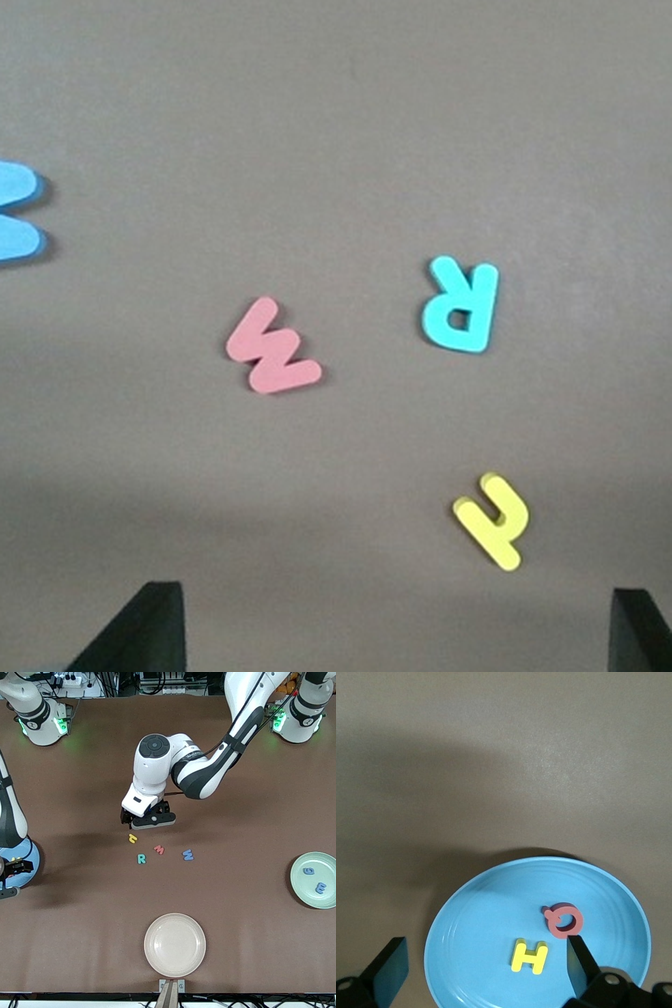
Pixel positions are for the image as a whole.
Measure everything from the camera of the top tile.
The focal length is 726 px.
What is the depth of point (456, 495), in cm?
28.3
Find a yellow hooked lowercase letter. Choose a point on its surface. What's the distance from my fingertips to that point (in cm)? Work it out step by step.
Where the fingertips would meet: pixel (398, 622), depth ≈ 16.4 cm
Yellow hooked lowercase letter: pixel (504, 534), depth ≈ 28.0 cm
Forward = object depth − fingertip depth = 28.0 − 16.4 = 11.6 cm
Right of the fingertips ≈ 3.4 cm
Down from the fingertips ≈ 1.0 cm
Total distance = √(forward² + right² + down²) = √(11.6² + 3.4² + 1.0²) = 12.1 cm
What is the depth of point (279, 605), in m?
0.272
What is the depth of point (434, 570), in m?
0.283
